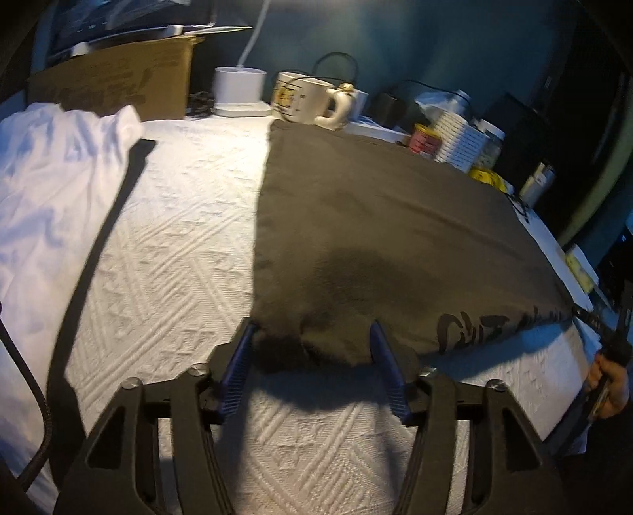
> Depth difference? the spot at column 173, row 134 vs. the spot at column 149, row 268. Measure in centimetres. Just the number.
10.4
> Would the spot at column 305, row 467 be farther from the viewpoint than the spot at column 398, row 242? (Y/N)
N
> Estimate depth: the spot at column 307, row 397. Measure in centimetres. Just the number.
10.6
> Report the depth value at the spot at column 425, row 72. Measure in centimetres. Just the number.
31.0
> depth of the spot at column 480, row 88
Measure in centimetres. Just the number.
30.6
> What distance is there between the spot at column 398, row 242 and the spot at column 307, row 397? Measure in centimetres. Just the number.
12.6
